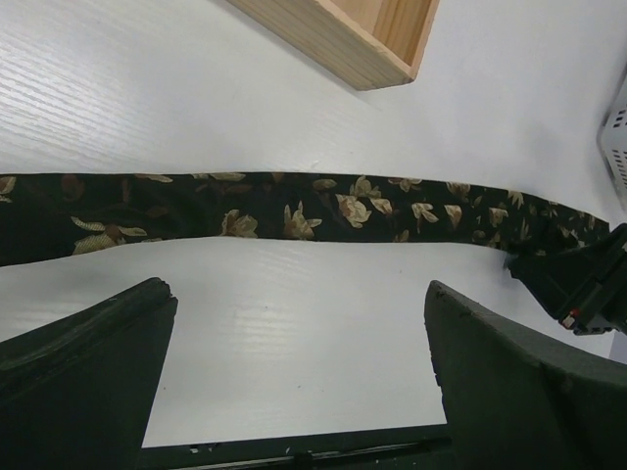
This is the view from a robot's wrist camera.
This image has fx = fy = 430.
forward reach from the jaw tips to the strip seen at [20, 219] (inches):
1.4
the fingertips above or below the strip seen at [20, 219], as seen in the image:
below
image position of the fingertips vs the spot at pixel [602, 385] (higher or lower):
higher
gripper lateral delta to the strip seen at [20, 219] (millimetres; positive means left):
+118
